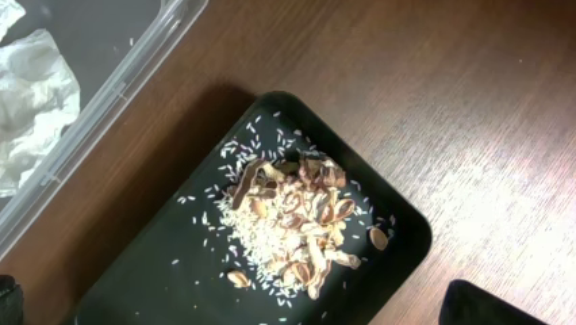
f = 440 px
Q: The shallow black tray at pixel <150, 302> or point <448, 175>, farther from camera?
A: point <448, 175>
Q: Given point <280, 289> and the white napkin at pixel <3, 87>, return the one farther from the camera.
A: point <280, 289>
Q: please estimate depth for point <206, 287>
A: 0.372 m
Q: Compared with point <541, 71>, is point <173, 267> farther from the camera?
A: no
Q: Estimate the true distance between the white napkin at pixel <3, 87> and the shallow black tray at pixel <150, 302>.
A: 0.208 m
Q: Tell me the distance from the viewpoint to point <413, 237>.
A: 0.391 m
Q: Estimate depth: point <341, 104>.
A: 0.388 m
